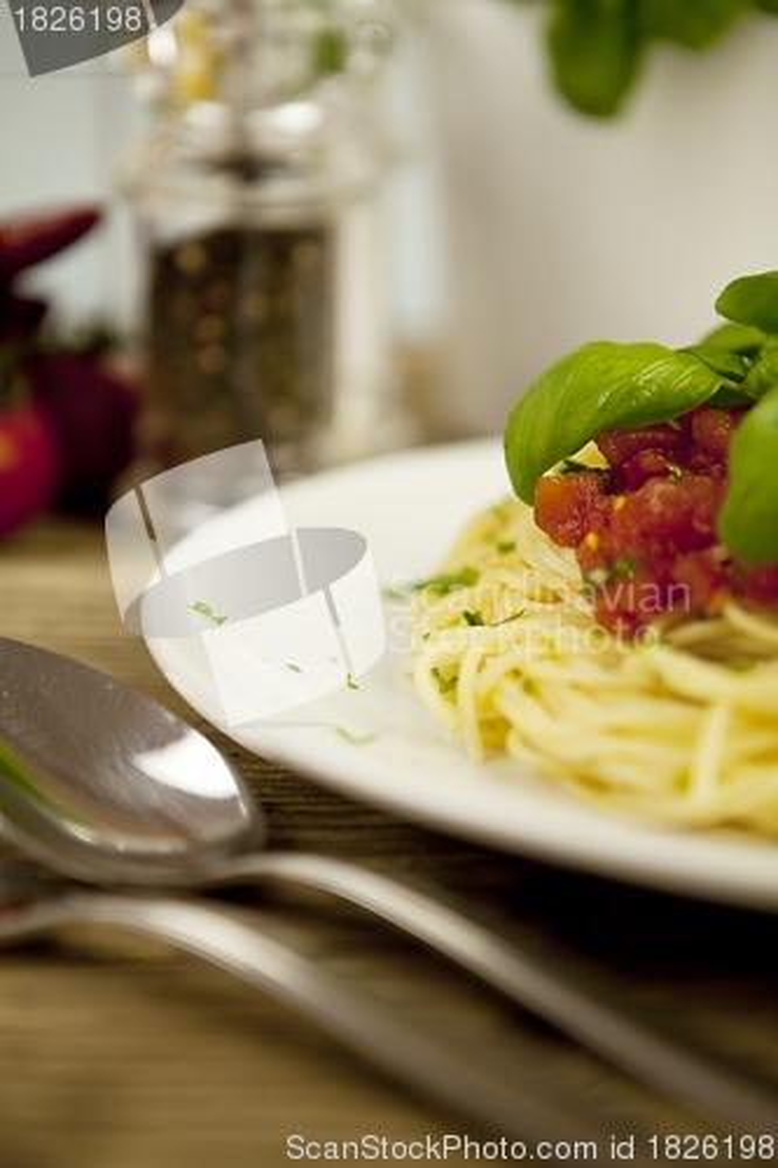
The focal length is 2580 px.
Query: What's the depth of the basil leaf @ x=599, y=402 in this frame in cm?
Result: About 57.4 cm from the camera.
